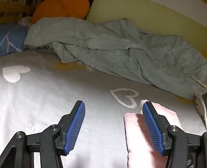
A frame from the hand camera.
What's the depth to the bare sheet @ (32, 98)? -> 11.7 inches
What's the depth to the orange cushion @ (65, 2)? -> 30.3 inches
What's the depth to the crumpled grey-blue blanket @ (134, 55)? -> 24.8 inches
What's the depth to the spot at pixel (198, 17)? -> 33.7 inches
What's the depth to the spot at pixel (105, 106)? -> 14.6 inches
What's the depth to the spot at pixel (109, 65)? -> 24.5 inches
